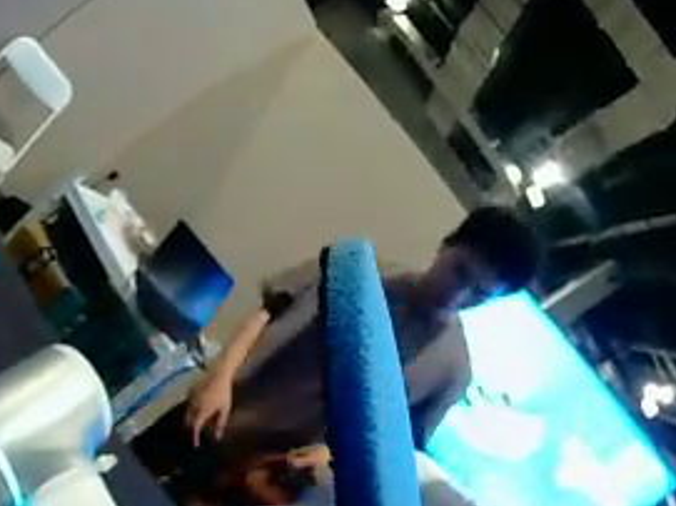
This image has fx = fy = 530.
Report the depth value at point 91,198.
Approximately 173.1 cm.

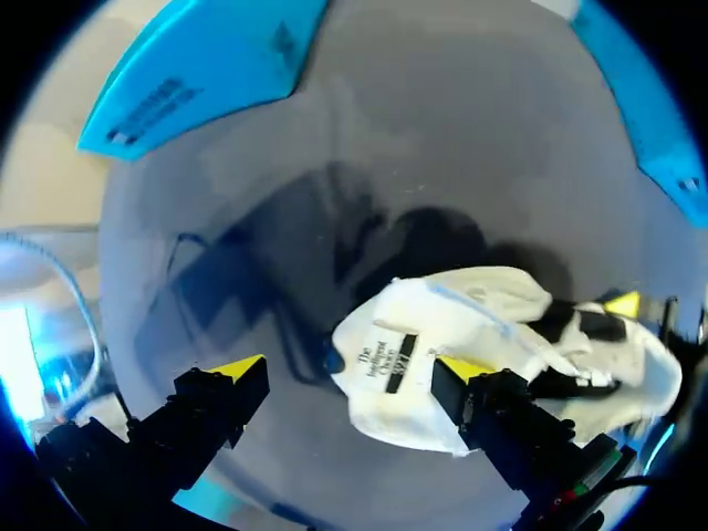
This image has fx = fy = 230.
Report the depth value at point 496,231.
Approximately 14.5 cm.

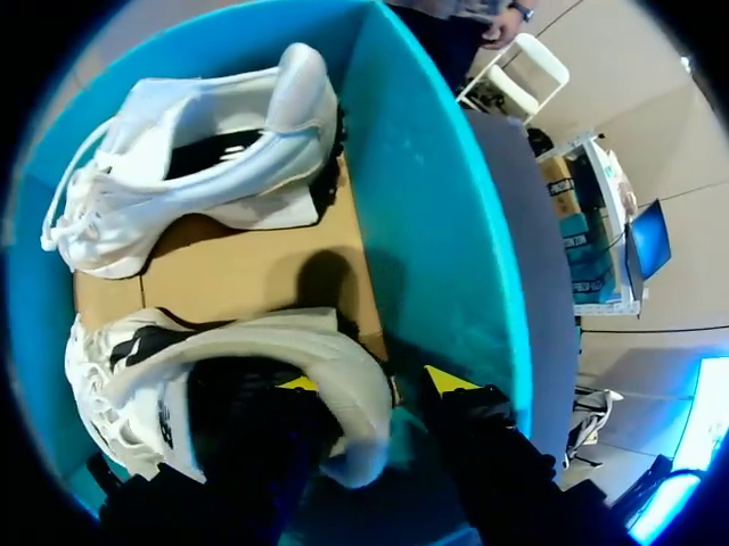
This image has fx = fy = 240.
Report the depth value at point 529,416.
Approximately 6.4 cm.

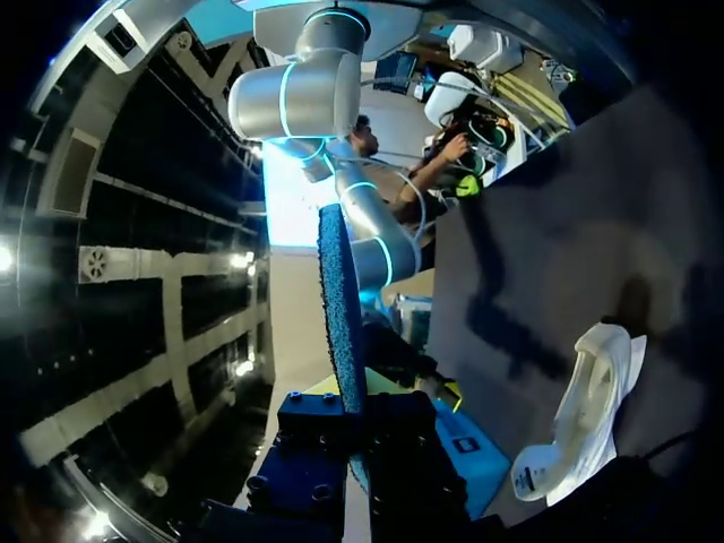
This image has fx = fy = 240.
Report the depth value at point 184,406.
Approximately 333.0 cm.

